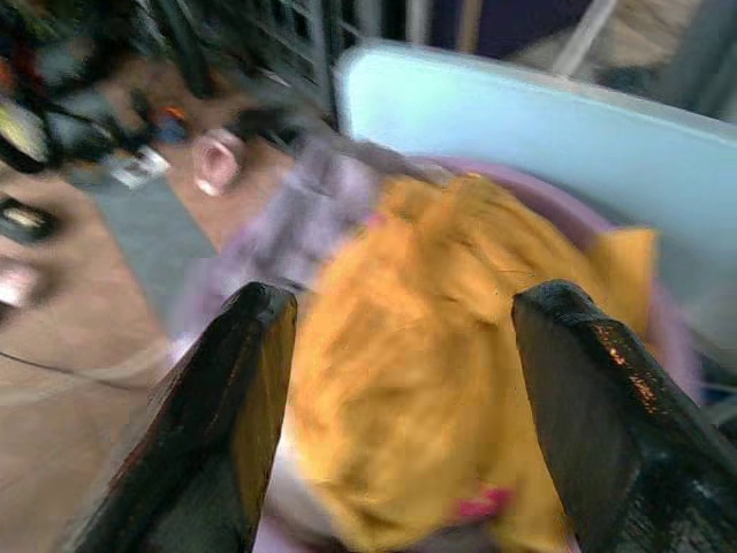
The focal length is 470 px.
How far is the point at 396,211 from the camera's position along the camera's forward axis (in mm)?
283

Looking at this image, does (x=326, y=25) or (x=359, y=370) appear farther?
(x=326, y=25)

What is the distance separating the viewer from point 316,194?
1.085ft

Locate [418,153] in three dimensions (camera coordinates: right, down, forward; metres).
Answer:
(0.044, -0.100, 0.400)

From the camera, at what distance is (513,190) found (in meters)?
0.350

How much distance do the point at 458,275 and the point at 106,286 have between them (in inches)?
38.72

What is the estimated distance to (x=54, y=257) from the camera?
1.069 m

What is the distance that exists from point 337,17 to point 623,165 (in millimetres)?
953

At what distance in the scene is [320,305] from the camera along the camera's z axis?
10.60 inches

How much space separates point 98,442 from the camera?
2.844 feet

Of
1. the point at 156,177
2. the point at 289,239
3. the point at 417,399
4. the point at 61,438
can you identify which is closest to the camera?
the point at 417,399

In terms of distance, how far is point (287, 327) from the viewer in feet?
0.310

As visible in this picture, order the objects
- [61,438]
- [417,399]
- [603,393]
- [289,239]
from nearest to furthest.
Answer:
[603,393]
[417,399]
[289,239]
[61,438]

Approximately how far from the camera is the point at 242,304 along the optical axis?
8.5cm

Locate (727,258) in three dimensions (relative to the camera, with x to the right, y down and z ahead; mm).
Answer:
(246, -8, 317)

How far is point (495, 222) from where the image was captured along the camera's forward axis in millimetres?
290

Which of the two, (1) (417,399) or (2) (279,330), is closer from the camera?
(2) (279,330)

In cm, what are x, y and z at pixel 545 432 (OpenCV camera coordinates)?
(3.4, 3.1, 9.0)

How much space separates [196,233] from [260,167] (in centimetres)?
25.7

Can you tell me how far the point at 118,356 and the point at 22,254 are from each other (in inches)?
15.35

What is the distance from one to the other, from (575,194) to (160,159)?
1173mm

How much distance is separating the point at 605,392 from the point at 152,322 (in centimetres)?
102.8

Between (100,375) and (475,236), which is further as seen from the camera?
(100,375)
